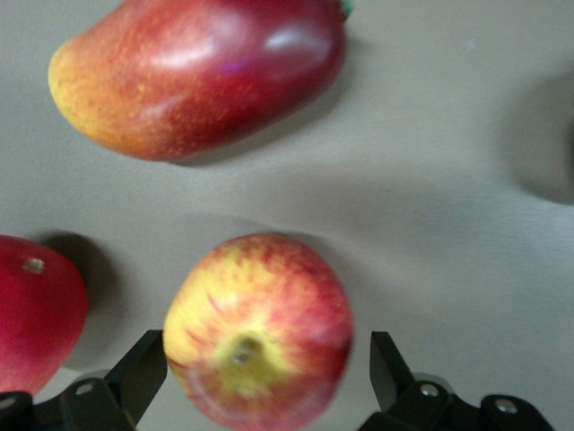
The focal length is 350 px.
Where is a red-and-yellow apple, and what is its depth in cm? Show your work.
Position in the image: (260, 340)
Edge pixels: (181, 288), (339, 380)
Size in pixels = sqrt((339 - 181)**2 + (380 - 288)**2) = 183 px
Actual size ~ 6.4 cm
Distance from the camera = focal length * actual size / size in pixels = 350 * 6.4 / 183 = 12.2 cm
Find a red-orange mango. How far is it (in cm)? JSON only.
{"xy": [197, 73], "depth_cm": 11.8}
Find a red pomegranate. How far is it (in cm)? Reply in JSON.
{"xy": [37, 313], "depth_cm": 14.1}
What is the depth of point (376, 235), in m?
0.17
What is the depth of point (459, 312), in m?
0.17
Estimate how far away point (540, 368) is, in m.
0.17
